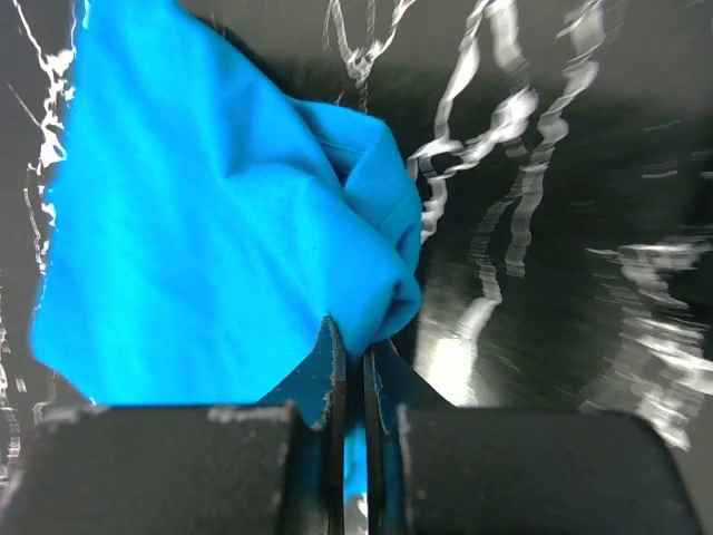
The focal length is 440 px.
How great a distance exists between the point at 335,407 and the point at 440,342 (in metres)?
0.147

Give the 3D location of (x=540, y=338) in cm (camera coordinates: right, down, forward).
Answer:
(8.4, 3.1, 20.2)

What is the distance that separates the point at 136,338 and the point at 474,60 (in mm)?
225

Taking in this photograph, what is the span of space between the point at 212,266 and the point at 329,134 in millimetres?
90

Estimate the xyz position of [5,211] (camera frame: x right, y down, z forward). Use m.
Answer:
(-0.232, -0.040, 0.281)

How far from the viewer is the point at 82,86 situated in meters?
0.234

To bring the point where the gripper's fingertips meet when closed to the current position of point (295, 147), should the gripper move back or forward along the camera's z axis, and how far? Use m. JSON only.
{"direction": "forward", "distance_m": 0.039}

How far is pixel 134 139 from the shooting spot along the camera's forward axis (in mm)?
226

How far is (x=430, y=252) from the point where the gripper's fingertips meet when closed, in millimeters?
75

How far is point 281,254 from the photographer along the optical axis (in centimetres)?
18.5

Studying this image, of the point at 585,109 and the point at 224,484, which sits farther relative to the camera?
the point at 585,109

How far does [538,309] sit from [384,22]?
147 mm

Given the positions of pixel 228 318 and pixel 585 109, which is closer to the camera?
pixel 585 109

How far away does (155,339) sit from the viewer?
0.241m

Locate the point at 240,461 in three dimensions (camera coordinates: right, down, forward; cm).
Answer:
(-0.9, 1.4, 3.2)

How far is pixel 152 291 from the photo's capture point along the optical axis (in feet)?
0.779

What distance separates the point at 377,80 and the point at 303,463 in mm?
188

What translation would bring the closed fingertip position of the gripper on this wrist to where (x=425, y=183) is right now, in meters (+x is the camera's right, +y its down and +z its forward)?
(0.031, -0.061, 0.053)

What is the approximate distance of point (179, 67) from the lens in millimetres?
208

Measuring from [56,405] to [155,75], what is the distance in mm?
241

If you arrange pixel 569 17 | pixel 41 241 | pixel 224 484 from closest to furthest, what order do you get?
pixel 224 484 → pixel 569 17 → pixel 41 241

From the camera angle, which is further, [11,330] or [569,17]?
[11,330]

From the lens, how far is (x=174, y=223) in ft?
0.742

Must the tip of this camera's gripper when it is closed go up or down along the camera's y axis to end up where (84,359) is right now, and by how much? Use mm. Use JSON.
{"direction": "down", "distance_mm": 33}

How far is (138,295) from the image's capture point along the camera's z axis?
0.241 metres

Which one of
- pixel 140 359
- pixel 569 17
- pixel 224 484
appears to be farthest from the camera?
pixel 140 359

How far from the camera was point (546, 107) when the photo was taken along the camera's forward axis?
18.2cm
